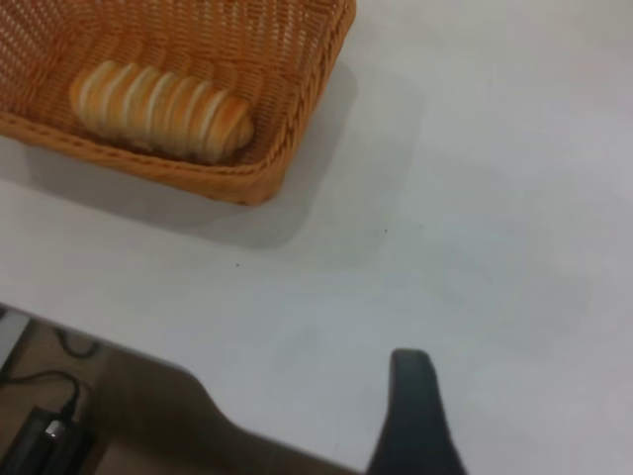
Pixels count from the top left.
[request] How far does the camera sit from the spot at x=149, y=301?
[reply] It's about 44.3 cm away.
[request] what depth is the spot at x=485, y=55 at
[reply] Roughly 53.8 cm from the viewpoint.
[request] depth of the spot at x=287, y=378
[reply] 41.6 cm, roughly.
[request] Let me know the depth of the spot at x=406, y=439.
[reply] Somewhere near 9.2 cm.
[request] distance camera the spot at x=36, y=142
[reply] It's roughly 40.6 cm from the lens.
